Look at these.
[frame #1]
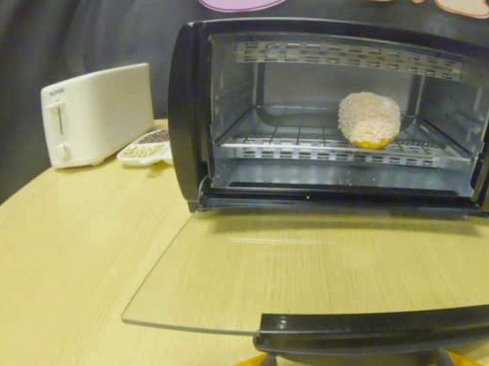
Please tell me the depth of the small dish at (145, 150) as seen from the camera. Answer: Approximately 49.6 cm.
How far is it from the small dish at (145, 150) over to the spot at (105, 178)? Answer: About 8.0 cm, straight-line.
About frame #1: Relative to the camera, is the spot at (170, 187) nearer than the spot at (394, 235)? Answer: Nope
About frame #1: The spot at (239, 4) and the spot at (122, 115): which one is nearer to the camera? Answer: Looks like the spot at (122, 115).
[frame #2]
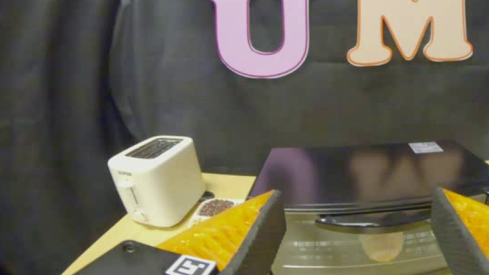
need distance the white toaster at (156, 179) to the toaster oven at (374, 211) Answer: That's roughly 40.7 cm.
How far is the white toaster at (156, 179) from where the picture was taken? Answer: Approximately 56.0 cm.
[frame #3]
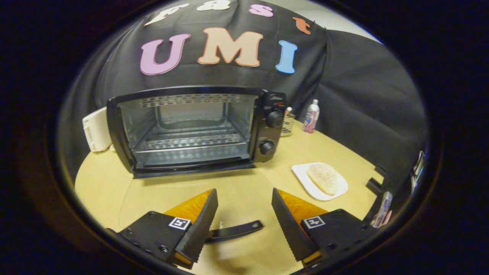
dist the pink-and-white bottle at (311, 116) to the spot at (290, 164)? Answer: Roughly 37.5 cm in a straight line.
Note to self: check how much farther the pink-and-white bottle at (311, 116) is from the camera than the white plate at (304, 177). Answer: Roughly 28.8 cm farther from the camera.
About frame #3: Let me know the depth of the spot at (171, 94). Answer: Roughly 14.3 cm.
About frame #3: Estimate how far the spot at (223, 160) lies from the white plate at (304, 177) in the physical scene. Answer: Straight line: 19.7 cm.
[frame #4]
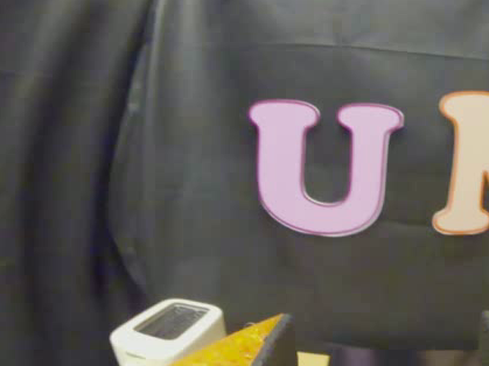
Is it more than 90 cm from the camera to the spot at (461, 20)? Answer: Nope
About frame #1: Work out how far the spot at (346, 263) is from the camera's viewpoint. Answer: Maybe 23.3 cm.
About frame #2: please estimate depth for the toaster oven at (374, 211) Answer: 29.8 cm from the camera.
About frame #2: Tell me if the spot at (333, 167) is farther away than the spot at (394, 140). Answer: Nope
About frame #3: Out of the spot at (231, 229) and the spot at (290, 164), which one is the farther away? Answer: The spot at (290, 164) lies farther out.
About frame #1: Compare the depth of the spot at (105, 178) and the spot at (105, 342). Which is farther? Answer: The spot at (105, 178), I'd say.
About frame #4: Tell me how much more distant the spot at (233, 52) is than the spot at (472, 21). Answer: By about 17.8 cm.
